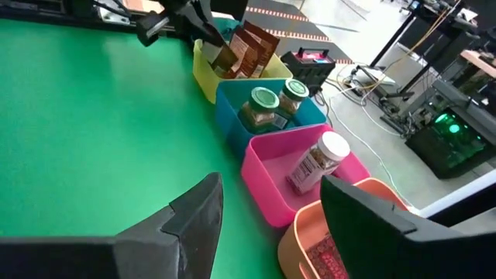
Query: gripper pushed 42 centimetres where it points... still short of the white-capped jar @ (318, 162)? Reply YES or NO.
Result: NO
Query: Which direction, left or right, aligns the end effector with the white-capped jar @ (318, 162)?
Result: right
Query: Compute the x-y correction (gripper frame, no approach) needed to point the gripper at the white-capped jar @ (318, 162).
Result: right: 8.4 centimetres; down: 10.3 centimetres
